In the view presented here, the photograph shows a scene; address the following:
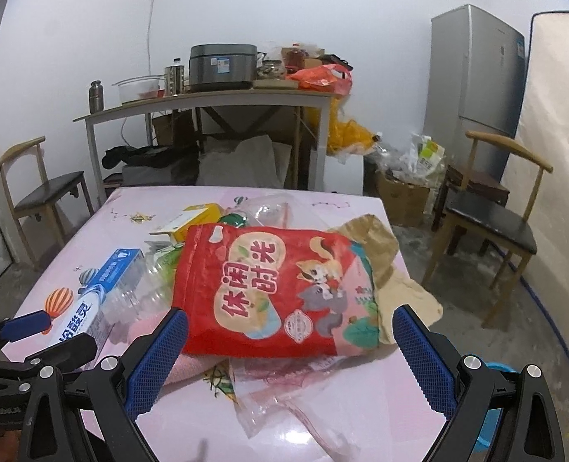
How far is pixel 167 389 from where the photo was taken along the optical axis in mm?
184

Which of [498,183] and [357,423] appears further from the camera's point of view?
[498,183]

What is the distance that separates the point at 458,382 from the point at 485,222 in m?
0.884

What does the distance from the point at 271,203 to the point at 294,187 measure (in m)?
1.084

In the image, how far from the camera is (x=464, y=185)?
0.917 m

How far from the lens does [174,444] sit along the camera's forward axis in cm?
13.8

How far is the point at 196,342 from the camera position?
19.5 centimetres

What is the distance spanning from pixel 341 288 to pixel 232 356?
0.120 meters

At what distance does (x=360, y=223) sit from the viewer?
29.7 cm

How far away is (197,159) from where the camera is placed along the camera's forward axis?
1.290 m

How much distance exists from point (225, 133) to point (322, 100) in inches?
44.52

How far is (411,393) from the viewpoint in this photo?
185mm

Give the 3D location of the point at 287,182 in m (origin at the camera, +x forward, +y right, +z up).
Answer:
(1.519, 0.019, 0.293)

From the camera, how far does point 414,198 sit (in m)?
1.314

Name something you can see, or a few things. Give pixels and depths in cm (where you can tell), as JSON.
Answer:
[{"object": "wooden chair", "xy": [491, 221], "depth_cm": 67.8}, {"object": "cluttered side table", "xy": [211, 97], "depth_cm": 77.2}, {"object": "grey fridge", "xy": [475, 72], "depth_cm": 101.1}, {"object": "blue basin", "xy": [490, 423]}, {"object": "mattress", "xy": [565, 175]}, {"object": "red snack bag", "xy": [272, 291], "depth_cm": 22.6}]

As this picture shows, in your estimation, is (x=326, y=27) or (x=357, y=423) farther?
(x=326, y=27)

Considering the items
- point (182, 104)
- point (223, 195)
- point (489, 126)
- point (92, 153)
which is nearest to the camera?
point (223, 195)

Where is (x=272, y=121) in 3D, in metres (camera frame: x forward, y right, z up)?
(1.626, -0.087, 0.747)
